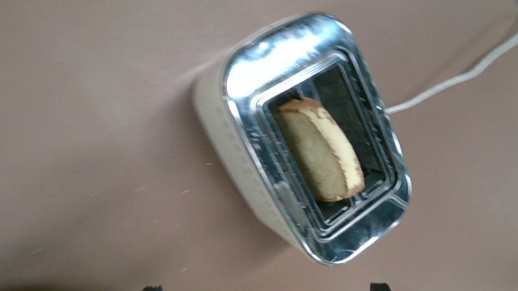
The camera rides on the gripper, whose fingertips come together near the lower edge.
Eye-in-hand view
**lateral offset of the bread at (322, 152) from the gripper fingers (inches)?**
right 1.7 inches

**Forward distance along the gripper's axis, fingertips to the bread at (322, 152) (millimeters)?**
163 millimeters

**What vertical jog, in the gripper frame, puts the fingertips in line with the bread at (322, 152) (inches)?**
up 2.0 inches

